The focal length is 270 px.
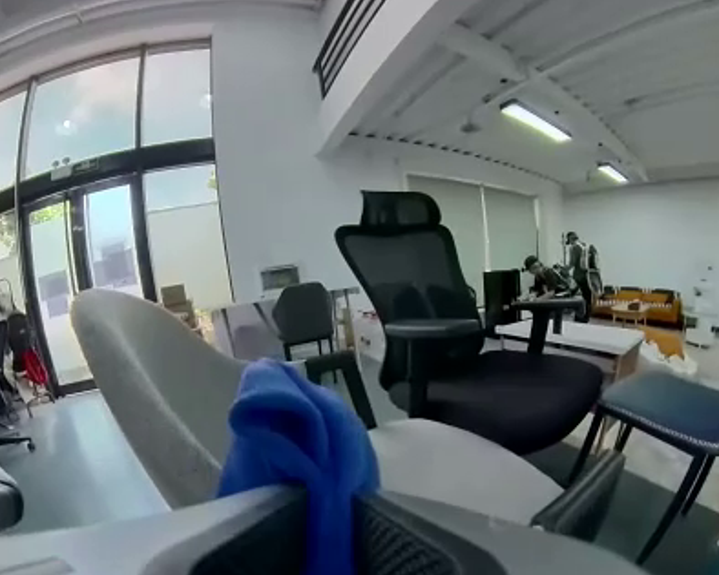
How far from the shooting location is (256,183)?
2.966 meters

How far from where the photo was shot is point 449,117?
3.025 m

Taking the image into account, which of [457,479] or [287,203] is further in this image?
[287,203]

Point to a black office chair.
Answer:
[431, 322]

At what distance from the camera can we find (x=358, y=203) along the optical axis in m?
3.428

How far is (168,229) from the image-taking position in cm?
281.4

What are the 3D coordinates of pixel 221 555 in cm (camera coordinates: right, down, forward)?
(-3.8, 7.1, 4.7)

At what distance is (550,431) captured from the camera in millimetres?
455

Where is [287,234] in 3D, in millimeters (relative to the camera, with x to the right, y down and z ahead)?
(-794, -608, 3091)

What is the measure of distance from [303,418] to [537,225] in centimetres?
604.6

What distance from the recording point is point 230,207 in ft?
9.433

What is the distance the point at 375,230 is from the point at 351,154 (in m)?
2.773

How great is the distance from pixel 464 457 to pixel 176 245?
3417mm

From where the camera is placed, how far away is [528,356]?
0.829m

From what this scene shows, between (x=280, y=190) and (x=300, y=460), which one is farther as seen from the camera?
(x=280, y=190)

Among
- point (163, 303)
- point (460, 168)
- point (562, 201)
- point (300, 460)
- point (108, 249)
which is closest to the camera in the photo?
point (300, 460)

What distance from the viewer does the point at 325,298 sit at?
1909 mm

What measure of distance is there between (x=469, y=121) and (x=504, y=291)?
2.309 m
